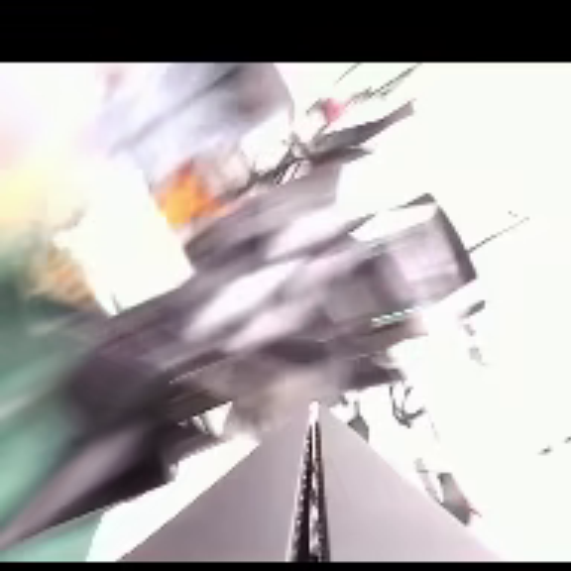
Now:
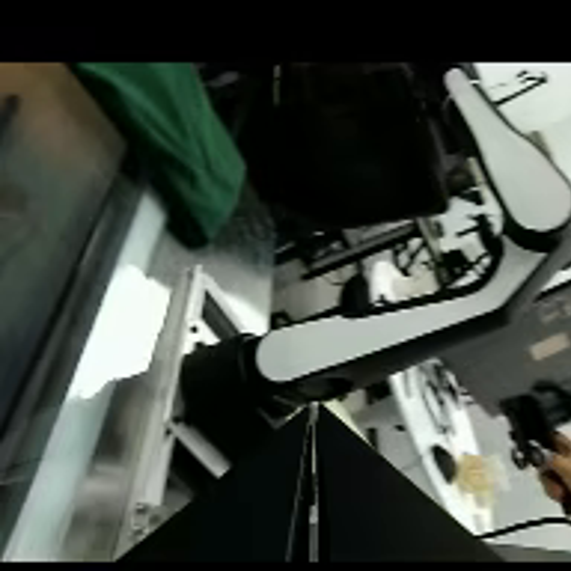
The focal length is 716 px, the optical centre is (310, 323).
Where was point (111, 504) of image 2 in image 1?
out of view
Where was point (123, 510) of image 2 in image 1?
out of view
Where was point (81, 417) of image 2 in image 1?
out of view
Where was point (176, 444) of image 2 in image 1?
out of view
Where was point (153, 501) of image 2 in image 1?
out of view
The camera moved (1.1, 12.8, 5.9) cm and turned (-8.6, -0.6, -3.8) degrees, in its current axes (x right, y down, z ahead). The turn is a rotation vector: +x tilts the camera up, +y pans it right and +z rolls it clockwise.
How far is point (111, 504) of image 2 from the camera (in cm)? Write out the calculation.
Same point in image 1: out of view, so can't triangulate
Depth by eye ≈ 57.0 cm
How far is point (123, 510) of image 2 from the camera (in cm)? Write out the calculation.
Same point in image 1: out of view, so can't triangulate
Depth by eye ≈ 58.0 cm
